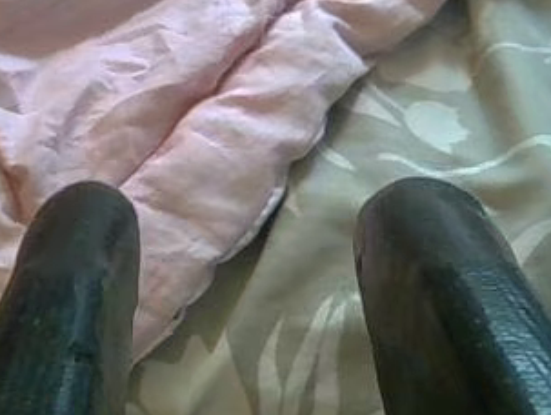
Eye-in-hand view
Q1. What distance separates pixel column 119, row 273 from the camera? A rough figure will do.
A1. I'd say 9 centimeters.

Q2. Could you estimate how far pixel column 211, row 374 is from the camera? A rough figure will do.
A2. It's about 23 centimeters away.

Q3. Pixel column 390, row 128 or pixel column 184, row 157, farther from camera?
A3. The more distant is pixel column 390, row 128.

